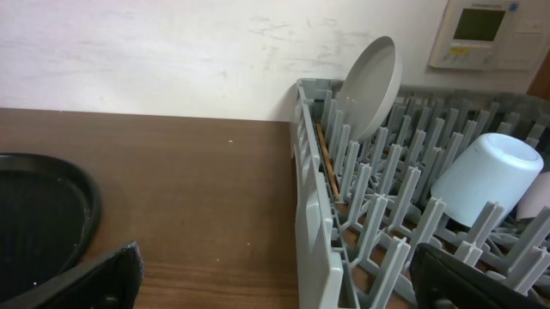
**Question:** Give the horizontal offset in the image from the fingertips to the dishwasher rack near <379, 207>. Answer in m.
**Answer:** 0.097 metres to the right.

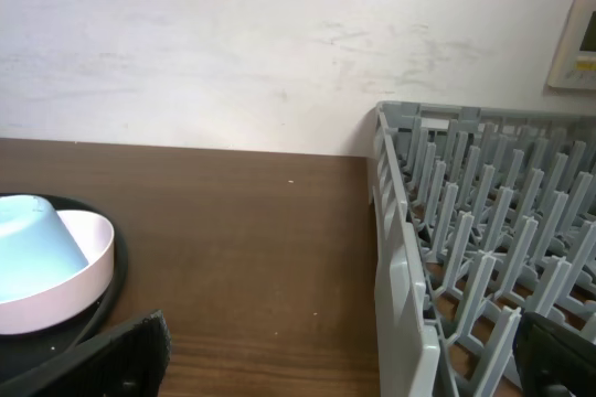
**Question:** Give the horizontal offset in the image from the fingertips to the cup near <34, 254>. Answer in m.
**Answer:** 0.226 metres to the left.

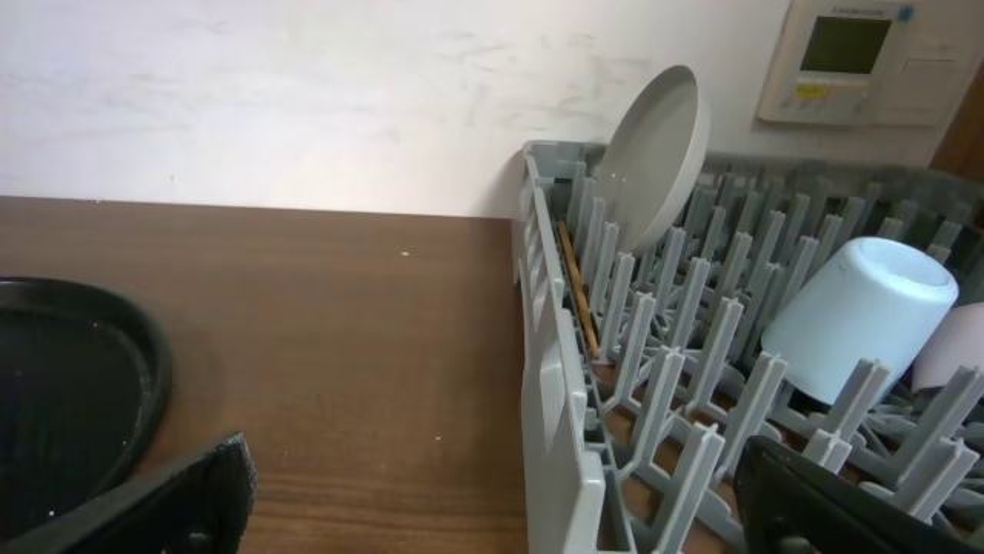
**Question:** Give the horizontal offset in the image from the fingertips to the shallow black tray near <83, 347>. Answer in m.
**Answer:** 0.300 metres to the left.

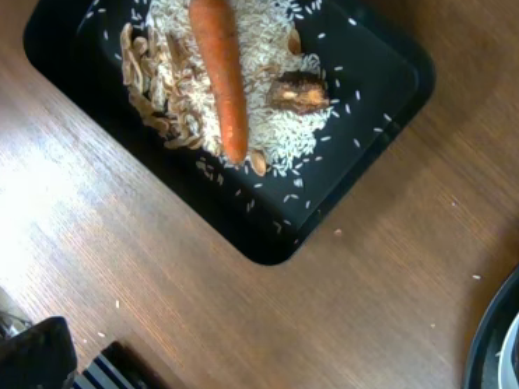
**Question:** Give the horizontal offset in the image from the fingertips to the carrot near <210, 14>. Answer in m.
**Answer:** 0.062 metres to the left.

